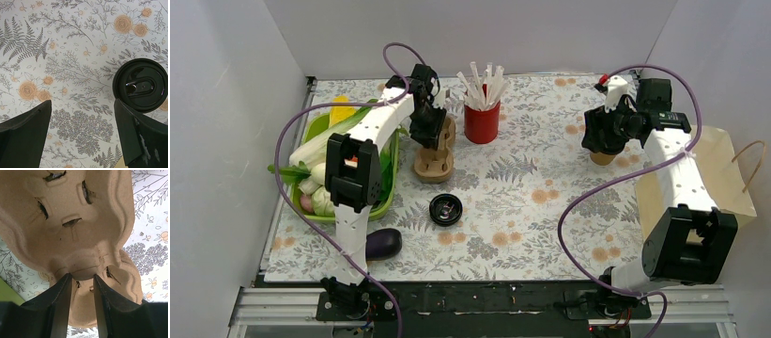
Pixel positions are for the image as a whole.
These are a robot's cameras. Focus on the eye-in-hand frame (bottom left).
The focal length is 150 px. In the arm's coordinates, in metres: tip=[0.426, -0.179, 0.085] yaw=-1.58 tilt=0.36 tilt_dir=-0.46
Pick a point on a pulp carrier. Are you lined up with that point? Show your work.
Pulp carrier: at (53, 218)
Spot straight below the gripper: (82, 277)
Gap right in the image ≈ -0.024 m
Gap up in the image ≈ 0.053 m
Image right, in the arm's axes = (cos(yaw), sin(yaw)) = (cos(-1.58), sin(-1.58)) = (-0.009, -1.000)
Image up, in the arm's axes = (-sin(yaw), cos(yaw)) = (1.000, -0.009)
Move = gap right × image right + gap up × image up = -0.024 × (-0.009, -1.000) + 0.053 × (1.000, -0.009) = (0.053, 0.024) m
Goal = tip + move = (0.426, -0.179) + (0.053, 0.024) = (0.479, -0.155) m
Distance to move = √(0.053² + 0.024²) = 0.058 m
Lined up (within 0.02 m)? 0.058 ≥ 0.02, so no
